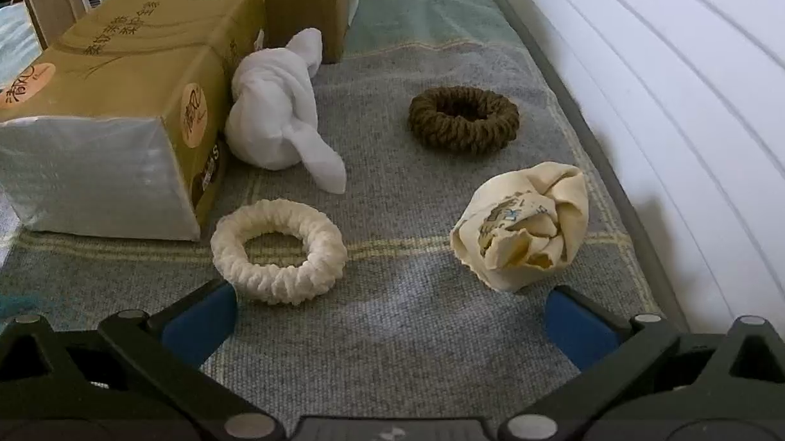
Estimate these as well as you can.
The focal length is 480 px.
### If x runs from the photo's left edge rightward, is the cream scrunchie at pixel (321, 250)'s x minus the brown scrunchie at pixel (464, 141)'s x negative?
Yes

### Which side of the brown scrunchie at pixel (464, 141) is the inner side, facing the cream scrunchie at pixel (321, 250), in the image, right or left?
Left

